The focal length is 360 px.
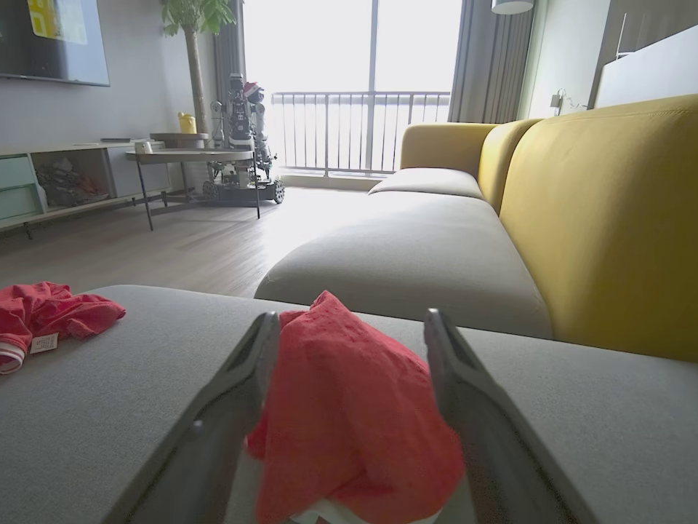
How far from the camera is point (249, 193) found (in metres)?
3.027

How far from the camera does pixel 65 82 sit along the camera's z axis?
2328 millimetres

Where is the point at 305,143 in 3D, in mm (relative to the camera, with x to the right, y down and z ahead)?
(-497, -1349, 4218)

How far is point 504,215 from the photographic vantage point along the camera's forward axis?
1357 millimetres

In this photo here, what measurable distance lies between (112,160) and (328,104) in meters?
2.372

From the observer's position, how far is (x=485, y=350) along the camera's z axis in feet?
1.316

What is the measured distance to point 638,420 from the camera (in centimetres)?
29.7

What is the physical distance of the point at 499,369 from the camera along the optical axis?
364 mm

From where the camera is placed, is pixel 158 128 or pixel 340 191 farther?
pixel 340 191

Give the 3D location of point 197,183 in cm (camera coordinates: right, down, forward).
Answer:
(-135.5, -70.2, 324.1)

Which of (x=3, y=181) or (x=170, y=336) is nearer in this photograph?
(x=170, y=336)

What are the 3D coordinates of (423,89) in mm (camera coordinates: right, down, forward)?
(748, -1733, 3742)

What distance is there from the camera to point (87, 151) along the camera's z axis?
2323 millimetres

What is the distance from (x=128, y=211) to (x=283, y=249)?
158.1cm

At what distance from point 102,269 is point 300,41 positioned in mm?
3329

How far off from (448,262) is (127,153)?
2236 millimetres

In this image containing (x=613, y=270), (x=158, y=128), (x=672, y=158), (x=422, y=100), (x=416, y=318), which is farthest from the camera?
(x=422, y=100)

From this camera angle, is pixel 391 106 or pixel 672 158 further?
pixel 391 106

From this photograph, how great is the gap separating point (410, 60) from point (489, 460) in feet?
13.809

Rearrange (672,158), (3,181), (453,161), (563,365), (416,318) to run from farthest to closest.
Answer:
1. (453,161)
2. (3,181)
3. (416,318)
4. (672,158)
5. (563,365)

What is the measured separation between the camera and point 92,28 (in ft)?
8.060

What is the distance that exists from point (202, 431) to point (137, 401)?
11.83 inches

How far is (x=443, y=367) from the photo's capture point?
0.084 m
